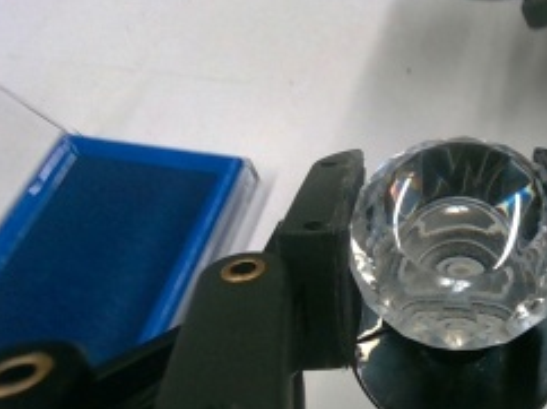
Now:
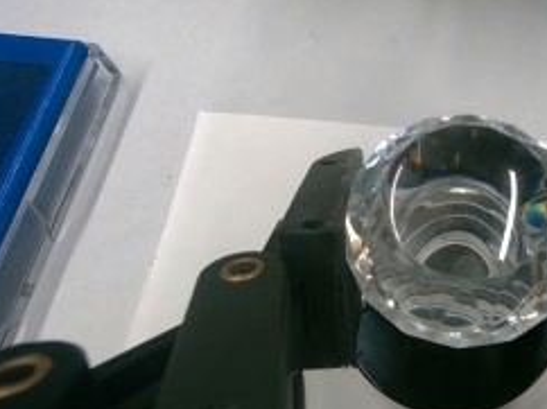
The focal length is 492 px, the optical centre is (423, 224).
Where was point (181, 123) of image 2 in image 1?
hidden
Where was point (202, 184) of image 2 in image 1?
hidden
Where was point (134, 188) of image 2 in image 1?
hidden
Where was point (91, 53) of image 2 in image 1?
[245, 164]
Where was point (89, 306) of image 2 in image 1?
hidden
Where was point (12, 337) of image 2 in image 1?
hidden
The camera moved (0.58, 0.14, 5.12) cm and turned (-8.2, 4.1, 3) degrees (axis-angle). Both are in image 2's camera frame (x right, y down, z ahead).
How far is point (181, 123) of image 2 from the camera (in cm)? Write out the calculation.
Same point in image 1: hidden, so can't triangulate
Depth ≈ 14.7 cm
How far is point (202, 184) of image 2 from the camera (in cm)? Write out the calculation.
Same point in image 1: hidden, so can't triangulate
Depth ≈ 14.0 cm
